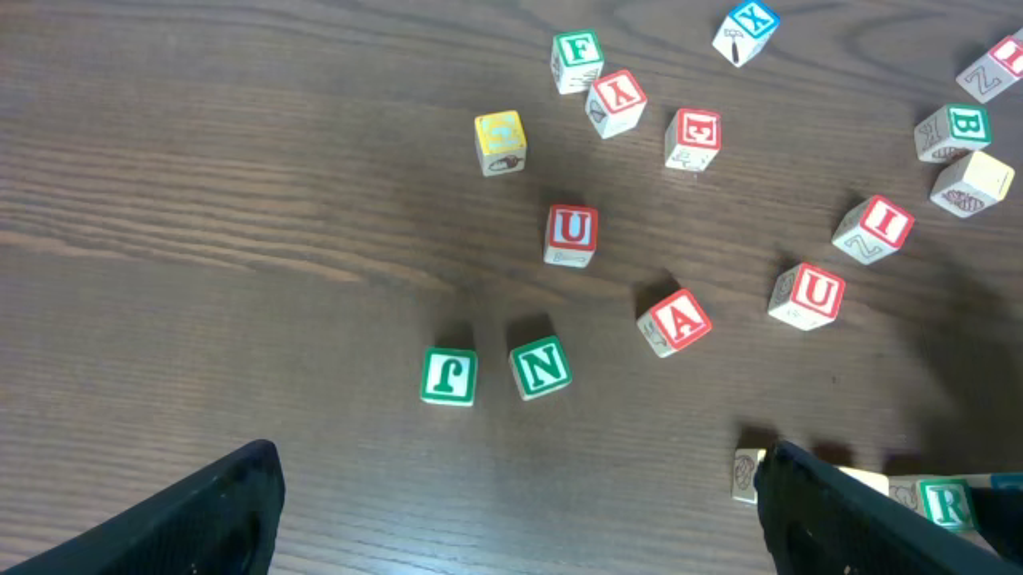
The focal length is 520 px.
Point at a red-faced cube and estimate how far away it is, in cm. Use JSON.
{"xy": [673, 325], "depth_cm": 31.6}
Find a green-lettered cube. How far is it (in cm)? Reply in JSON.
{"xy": [449, 368], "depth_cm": 30.2}
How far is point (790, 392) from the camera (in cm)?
33.8
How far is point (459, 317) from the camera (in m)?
0.34
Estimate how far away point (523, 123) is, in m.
0.39
